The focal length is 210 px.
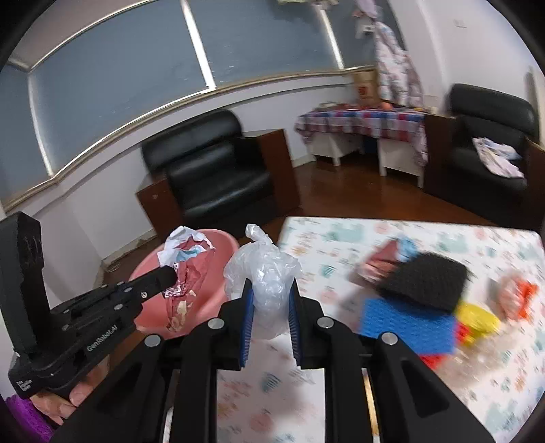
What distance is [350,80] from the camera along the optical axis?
185.9 cm

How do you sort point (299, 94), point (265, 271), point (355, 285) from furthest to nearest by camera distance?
point (299, 94), point (355, 285), point (265, 271)

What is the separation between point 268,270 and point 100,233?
6.547 ft

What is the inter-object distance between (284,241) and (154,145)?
1.45m

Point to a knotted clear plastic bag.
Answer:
(264,276)

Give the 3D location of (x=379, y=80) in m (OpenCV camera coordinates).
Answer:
(0.848, -1.181, 1.154)

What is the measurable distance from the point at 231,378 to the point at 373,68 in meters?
2.13

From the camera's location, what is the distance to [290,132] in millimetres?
1934

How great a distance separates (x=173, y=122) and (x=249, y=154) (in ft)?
2.45

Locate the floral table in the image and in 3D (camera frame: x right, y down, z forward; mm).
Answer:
(425, 238), at (233, 11, 255)

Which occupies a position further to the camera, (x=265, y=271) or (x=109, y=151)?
(x=109, y=151)

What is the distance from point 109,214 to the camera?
1.40m

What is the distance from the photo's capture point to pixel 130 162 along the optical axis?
1.34 meters

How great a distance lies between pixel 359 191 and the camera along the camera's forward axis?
139.7 cm

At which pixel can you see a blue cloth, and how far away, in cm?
(405,323), 13.4 cm

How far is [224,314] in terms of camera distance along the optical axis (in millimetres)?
87

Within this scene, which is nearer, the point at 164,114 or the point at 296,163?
the point at 164,114

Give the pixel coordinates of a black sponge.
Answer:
[425, 280]

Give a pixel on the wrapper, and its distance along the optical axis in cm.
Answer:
(185, 269), 16.9 cm

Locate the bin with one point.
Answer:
(207, 292)

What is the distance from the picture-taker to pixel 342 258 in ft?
0.94

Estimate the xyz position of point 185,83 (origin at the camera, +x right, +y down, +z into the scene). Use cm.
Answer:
(-70.1, -120.5, 128.5)

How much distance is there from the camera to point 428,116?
0.82 metres
